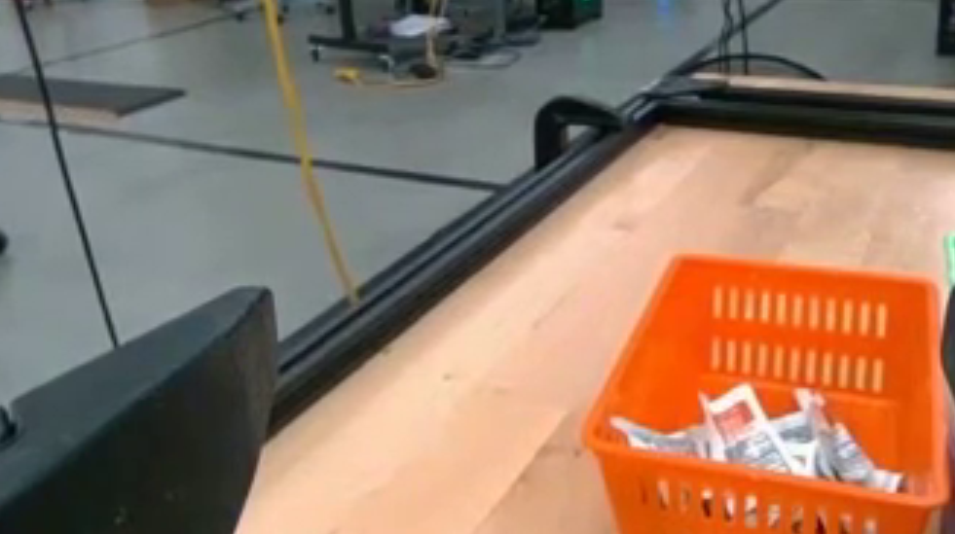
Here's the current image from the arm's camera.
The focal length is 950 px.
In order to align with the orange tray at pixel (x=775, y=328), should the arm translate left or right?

Right

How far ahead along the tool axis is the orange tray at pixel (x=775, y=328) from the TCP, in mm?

259 mm

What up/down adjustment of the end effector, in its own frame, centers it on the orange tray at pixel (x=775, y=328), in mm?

Down 153 mm

